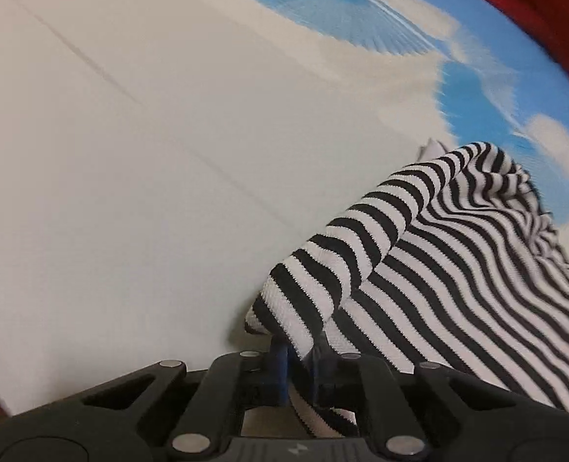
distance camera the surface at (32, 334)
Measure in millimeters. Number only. 184
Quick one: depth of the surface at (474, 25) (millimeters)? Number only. 508
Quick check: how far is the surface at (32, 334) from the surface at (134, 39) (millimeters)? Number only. 272
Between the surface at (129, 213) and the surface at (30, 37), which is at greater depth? surface at (30, 37)
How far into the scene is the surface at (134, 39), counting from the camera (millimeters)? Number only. 293
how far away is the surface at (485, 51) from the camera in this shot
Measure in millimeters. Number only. 473
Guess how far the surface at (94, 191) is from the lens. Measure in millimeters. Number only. 231
